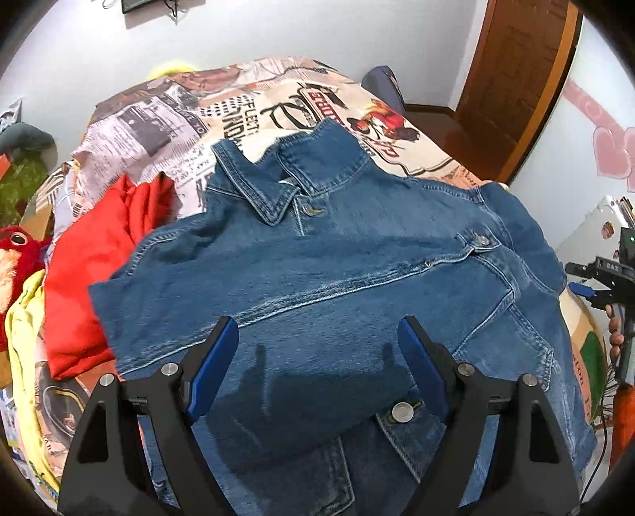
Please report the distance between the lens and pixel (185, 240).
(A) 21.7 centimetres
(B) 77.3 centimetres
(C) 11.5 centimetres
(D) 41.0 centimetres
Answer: A
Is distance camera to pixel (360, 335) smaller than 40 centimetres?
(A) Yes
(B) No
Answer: A
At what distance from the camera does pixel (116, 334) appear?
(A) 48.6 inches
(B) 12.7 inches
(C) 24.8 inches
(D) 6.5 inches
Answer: D
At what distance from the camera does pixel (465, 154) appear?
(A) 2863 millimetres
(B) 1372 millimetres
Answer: B
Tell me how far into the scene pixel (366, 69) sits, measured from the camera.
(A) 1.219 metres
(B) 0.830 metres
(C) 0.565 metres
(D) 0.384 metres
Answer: A
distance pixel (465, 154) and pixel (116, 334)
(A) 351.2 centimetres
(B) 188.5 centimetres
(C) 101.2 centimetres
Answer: B
